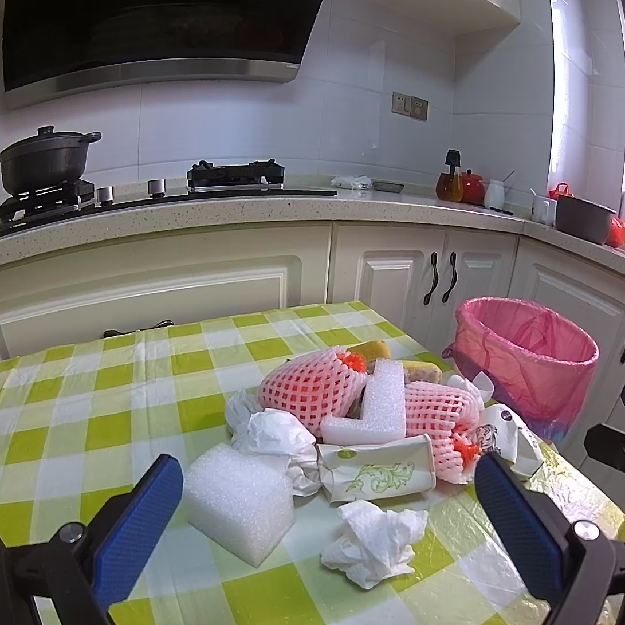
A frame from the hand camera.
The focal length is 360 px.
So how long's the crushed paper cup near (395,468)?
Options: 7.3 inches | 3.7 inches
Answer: 3.7 inches
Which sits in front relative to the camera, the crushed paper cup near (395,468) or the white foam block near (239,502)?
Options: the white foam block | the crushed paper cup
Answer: the white foam block
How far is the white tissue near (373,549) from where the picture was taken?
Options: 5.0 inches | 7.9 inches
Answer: 7.9 inches
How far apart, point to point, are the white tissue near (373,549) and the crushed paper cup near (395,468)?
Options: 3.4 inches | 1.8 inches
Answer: 3.4 inches
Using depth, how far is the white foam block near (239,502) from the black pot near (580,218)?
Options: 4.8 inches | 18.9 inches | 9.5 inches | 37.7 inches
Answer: 37.7 inches
